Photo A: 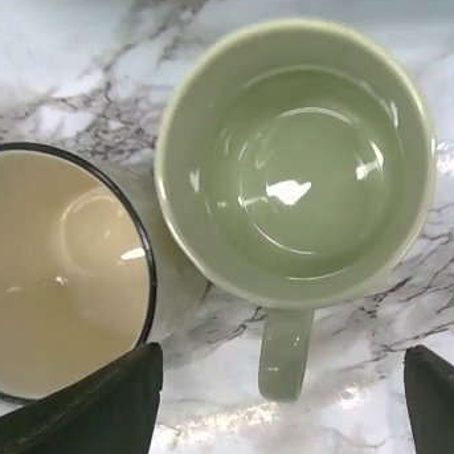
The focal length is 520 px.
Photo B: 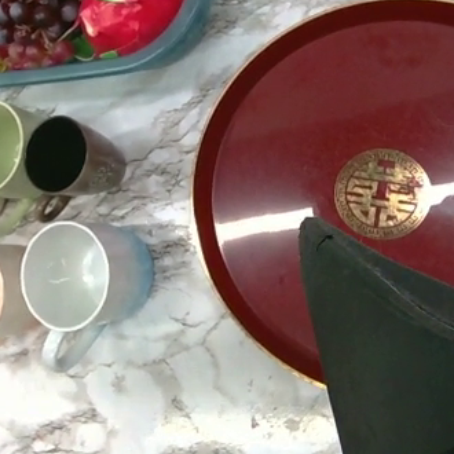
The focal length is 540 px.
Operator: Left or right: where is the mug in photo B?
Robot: left
